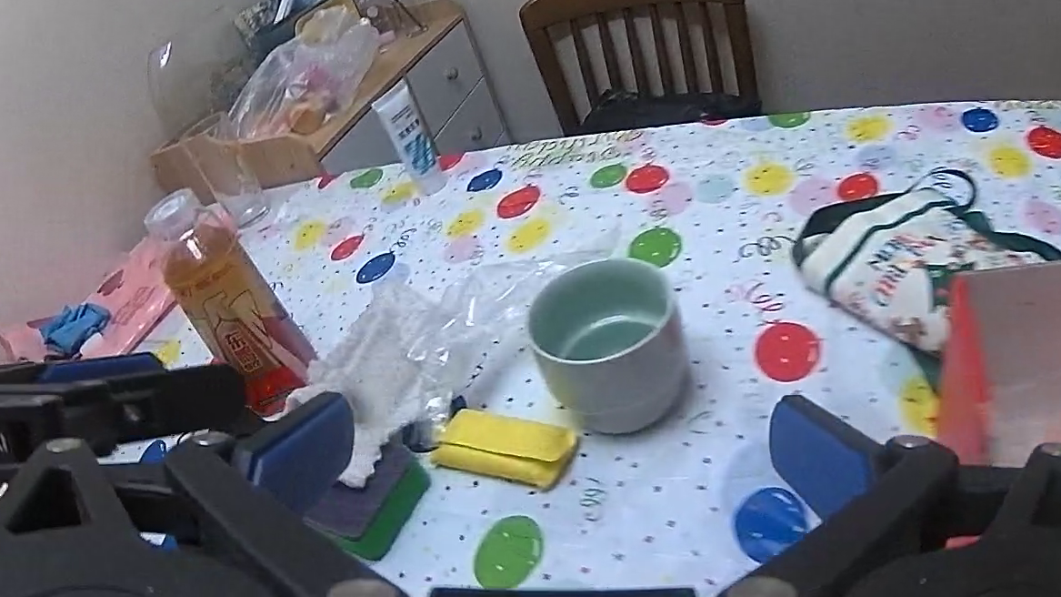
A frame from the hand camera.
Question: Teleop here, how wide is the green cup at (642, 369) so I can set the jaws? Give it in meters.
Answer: Approximately 0.080 meters.

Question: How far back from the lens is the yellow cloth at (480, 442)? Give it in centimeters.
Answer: Approximately 39.9 centimeters.

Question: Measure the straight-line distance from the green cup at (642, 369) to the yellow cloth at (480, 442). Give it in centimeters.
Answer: Approximately 11.5 centimeters.

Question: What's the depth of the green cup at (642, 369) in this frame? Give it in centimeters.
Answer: Approximately 35.8 centimeters.

